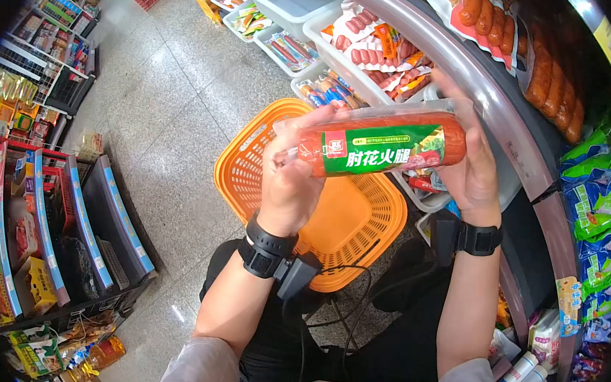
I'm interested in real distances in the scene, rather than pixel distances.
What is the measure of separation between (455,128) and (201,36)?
1.278 m

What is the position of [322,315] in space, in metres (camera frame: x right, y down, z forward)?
(0.063, 0.461, 0.746)

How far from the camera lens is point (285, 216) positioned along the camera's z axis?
21.9 centimetres

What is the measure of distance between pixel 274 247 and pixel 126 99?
55.17 inches

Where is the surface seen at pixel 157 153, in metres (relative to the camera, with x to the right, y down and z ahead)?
(-0.689, -0.177, 0.881)

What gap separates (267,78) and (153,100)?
64.7 cm

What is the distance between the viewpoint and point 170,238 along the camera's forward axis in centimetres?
84.6

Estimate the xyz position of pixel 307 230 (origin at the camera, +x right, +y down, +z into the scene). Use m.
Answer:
(0.005, 0.140, 0.786)

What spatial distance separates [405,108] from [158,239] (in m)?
1.059

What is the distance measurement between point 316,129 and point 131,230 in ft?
3.321

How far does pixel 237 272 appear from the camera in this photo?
0.255 meters

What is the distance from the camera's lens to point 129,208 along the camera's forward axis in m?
0.867

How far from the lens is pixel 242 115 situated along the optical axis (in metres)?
0.830

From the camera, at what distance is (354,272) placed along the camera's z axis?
49.2 cm

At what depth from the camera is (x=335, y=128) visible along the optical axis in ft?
0.573

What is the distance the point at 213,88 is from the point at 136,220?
72.2cm

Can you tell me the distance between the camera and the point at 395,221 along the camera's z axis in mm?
494

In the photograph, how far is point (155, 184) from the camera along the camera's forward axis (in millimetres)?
869
